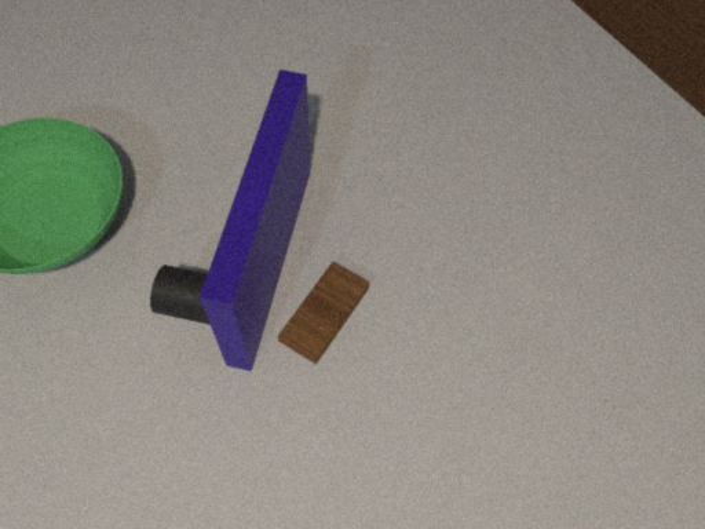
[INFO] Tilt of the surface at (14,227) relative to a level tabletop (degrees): 0
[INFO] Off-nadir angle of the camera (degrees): 28
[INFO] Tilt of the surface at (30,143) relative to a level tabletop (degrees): 59
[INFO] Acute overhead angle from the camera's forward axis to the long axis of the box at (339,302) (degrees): 29
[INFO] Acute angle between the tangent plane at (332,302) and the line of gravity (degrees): 90
